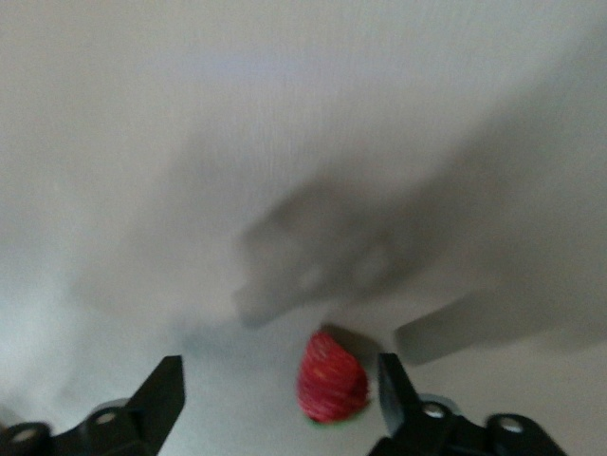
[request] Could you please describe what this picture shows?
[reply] A red strawberry sits on a plain greyish surface between the open black jaws of a gripper, with dark shadows falling across the surface.
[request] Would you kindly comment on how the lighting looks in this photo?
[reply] The lighting is rather dim and uneven, with soft-edged shadows.
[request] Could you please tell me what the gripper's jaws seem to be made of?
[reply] They seem to be made of hard plastic or metal, with what look like metal screws.
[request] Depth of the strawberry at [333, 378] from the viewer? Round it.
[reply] 15cm
